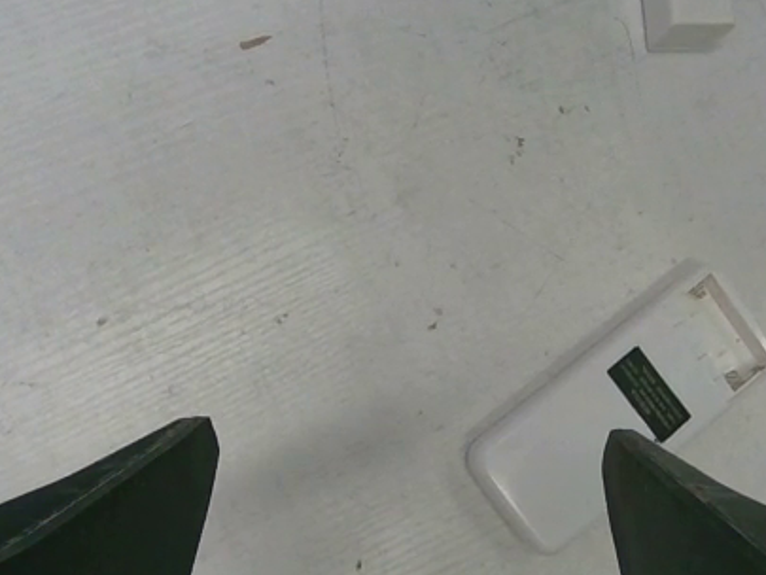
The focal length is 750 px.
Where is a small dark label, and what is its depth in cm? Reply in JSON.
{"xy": [634, 375], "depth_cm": 29.2}
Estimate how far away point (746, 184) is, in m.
0.324
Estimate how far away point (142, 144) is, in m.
0.281
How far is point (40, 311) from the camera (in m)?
0.272
